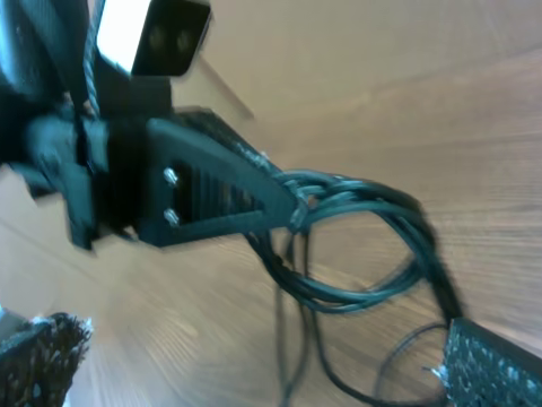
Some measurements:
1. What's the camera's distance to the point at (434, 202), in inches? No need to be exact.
17 in
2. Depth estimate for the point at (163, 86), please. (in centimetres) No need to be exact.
19 cm
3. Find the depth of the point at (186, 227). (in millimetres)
183 mm
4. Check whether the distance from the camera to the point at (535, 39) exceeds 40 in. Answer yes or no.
no
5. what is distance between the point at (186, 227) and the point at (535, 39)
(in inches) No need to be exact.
21 in
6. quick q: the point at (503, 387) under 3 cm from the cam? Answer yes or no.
no
